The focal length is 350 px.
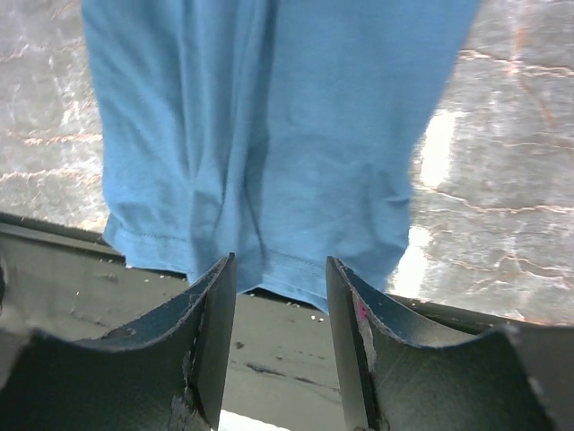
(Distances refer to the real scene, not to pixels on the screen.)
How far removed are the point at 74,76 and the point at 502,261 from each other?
0.964 feet

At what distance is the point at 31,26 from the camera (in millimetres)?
230

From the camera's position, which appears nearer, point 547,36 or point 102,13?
point 547,36

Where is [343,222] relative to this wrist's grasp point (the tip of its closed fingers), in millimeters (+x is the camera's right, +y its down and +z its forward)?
(37, -17, 58)

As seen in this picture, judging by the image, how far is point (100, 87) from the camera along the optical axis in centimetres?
20.8

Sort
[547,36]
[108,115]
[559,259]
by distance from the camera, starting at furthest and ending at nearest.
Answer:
[108,115], [559,259], [547,36]

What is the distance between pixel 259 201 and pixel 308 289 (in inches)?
2.51

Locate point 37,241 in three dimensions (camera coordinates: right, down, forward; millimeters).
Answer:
(-207, 21, 290)

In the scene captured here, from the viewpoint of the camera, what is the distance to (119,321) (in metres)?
0.289

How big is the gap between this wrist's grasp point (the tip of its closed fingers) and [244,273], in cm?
7.0

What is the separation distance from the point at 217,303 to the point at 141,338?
0.122 feet

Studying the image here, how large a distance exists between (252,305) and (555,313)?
0.187 m

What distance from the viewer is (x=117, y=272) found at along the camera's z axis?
277mm

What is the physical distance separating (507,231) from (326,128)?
116 millimetres

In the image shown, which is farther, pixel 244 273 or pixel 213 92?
pixel 244 273

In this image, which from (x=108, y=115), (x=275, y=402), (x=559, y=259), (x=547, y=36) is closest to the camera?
(x=547, y=36)

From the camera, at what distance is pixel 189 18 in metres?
0.188

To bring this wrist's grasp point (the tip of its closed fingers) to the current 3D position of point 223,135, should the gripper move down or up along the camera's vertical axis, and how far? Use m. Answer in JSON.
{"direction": "up", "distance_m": 0.063}

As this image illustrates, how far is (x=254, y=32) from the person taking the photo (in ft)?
0.583

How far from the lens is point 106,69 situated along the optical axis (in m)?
0.202

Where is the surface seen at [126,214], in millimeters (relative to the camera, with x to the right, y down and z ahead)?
(-106, -2, 232)

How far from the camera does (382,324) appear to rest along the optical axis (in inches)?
3.06

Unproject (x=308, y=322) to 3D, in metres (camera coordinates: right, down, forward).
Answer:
(0.017, 0.074, 0.245)

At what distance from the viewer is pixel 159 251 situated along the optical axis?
230 mm

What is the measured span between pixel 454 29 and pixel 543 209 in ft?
0.346

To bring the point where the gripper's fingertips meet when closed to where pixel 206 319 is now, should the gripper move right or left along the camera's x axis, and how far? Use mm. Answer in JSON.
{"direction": "left", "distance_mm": 19}

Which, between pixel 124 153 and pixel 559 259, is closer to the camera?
pixel 559 259
